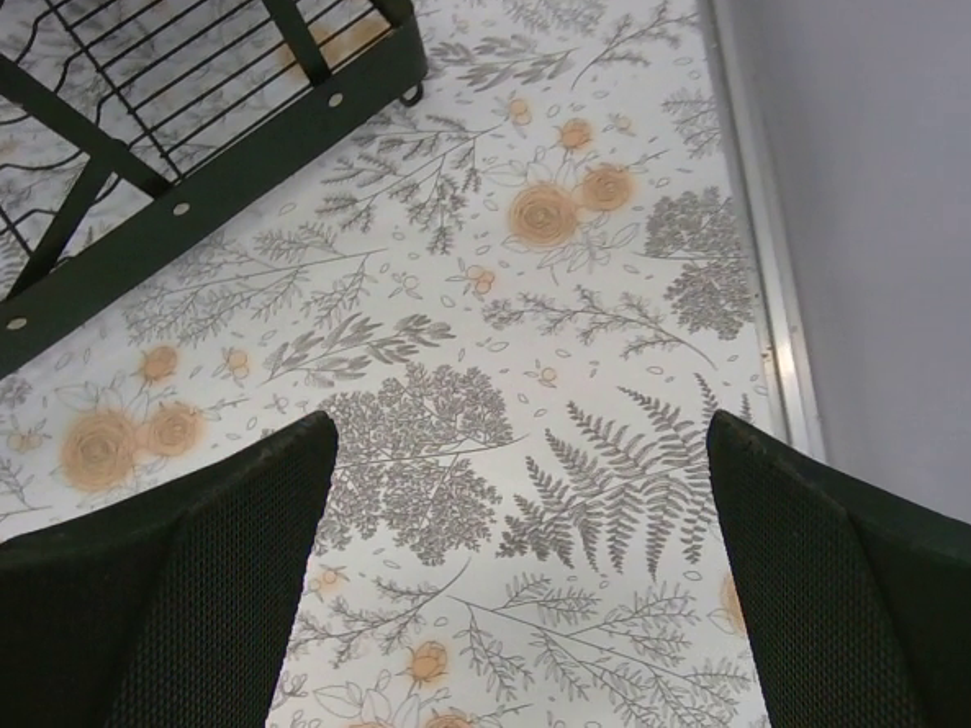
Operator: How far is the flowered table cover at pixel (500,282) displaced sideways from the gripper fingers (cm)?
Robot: 1.3 to the left
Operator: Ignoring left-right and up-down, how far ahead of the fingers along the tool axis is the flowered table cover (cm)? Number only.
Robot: 18.0
